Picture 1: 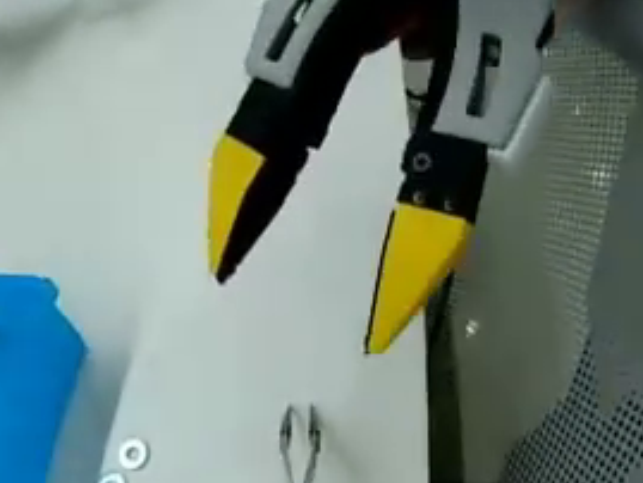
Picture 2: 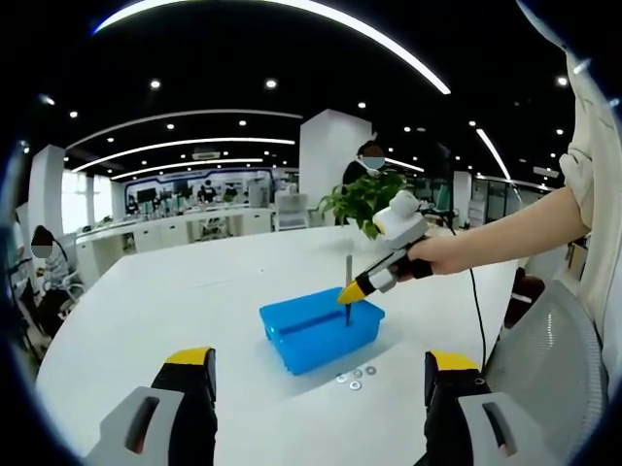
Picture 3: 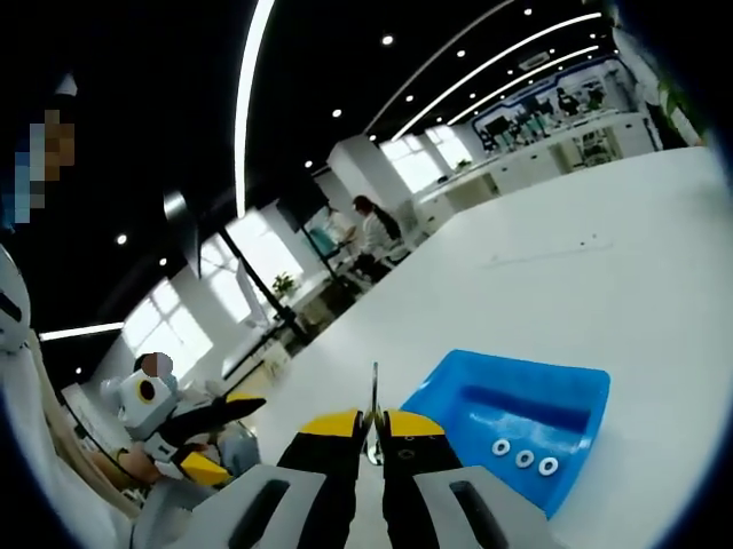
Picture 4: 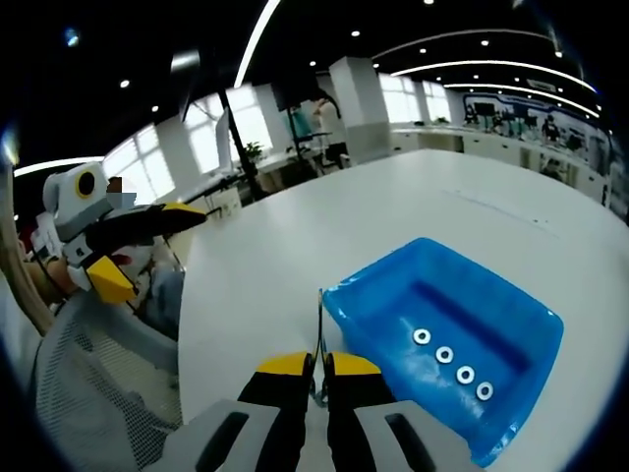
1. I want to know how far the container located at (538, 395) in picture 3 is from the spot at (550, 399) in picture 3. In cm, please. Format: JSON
{"value_cm": 1.2}
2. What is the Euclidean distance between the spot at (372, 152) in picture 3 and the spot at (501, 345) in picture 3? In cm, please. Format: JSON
{"value_cm": 432.0}
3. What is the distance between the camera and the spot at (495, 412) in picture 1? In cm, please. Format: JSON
{"value_cm": 23.6}
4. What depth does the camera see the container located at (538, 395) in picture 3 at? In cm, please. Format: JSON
{"value_cm": 15.5}
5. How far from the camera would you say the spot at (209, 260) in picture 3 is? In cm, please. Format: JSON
{"value_cm": 361.6}
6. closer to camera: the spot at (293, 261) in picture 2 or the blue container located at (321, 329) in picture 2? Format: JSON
{"value": "blue container located at (321, 329) in picture 2"}
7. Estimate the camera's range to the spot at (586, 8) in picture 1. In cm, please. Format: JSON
{"value_cm": 20.6}
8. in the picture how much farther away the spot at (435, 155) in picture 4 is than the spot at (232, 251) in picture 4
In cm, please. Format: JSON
{"value_cm": 35.0}
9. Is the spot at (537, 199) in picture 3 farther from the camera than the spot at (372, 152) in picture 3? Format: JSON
{"value": false}
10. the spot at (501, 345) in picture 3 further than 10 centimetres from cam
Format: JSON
{"value": true}
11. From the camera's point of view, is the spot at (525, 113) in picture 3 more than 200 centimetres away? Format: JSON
{"value": true}
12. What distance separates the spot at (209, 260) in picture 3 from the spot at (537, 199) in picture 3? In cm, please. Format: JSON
{"value_cm": 457.3}
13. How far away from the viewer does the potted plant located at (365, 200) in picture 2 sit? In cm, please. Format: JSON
{"value_cm": 71.3}
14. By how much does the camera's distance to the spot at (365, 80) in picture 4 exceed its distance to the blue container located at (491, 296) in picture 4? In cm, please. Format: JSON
{"value_cm": 266.1}
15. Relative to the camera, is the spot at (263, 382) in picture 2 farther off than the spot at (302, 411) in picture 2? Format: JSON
{"value": true}
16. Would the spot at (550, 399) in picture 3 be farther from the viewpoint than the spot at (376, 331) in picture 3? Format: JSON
{"value": false}
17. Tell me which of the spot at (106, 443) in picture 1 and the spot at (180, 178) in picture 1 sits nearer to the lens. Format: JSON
{"value": "spot at (106, 443) in picture 1"}
